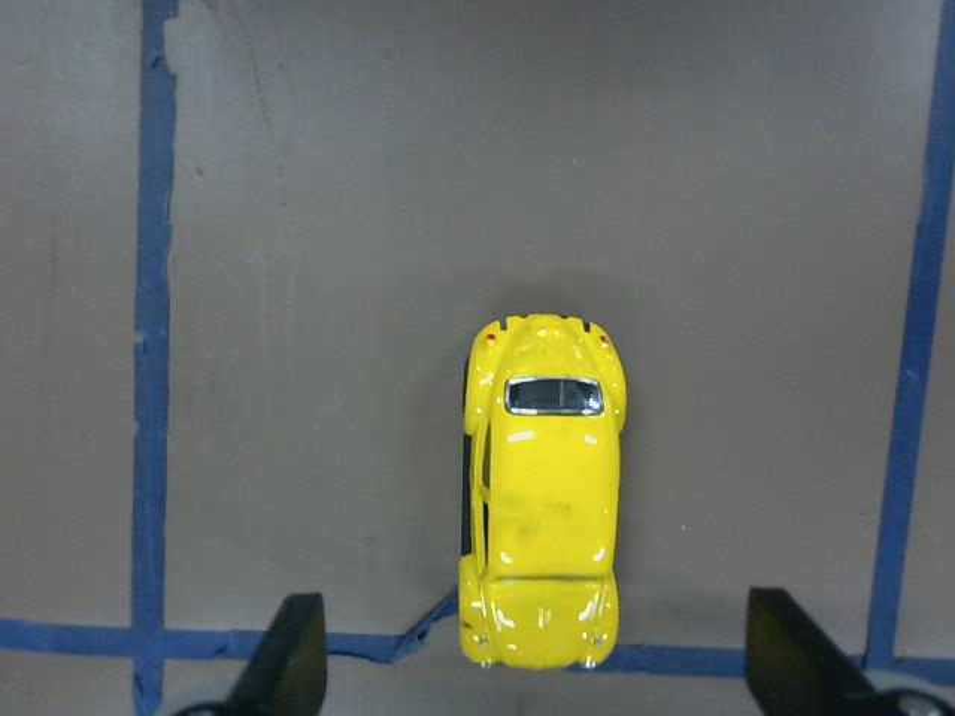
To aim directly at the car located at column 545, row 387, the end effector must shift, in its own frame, up.
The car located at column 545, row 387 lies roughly 2.3 inches from the fingertips.
